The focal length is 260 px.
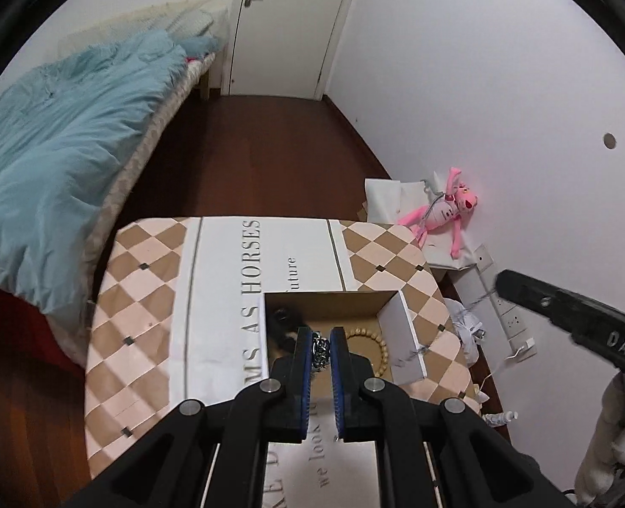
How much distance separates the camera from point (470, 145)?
789 mm

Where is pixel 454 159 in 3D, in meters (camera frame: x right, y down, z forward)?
(0.562, -0.385, 0.880)

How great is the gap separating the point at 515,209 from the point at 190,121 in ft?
6.205

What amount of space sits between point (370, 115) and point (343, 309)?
151.0cm

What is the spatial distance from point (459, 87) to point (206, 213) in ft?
3.833

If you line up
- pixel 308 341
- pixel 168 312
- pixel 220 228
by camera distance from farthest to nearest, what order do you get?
pixel 220 228
pixel 168 312
pixel 308 341

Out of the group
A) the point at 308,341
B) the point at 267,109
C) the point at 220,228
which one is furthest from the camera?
the point at 267,109

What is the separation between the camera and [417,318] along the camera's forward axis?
1.251 feet

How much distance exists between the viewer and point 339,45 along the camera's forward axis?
170.1cm

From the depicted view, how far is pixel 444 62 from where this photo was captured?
799mm

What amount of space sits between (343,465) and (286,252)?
317 millimetres

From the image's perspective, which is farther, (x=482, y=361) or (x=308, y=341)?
(x=482, y=361)

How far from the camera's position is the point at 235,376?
0.908 feet

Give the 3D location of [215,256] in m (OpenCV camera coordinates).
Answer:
(-0.146, 0.002, 0.376)

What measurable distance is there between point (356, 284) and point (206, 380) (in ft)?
0.847

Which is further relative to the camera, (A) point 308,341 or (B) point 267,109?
(B) point 267,109

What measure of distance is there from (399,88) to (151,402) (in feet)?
5.066

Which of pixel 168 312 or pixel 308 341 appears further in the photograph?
pixel 168 312

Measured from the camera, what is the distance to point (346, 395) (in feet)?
0.247

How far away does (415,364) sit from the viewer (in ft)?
0.886

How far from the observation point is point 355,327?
0.350m

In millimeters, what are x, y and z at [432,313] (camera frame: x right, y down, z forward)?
(201, 98, 395)

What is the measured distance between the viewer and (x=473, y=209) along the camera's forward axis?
2.698 feet
